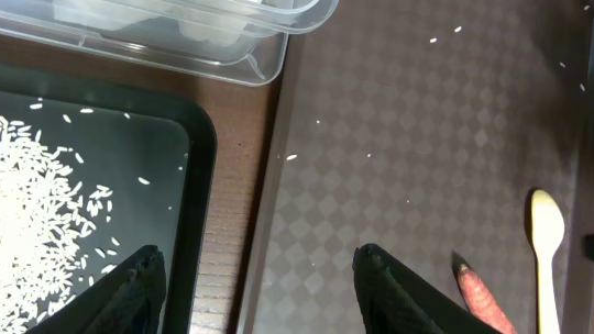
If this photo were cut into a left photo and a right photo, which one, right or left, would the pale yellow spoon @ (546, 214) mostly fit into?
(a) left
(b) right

b

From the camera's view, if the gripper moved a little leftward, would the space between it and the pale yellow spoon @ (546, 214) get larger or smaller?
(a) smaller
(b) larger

b

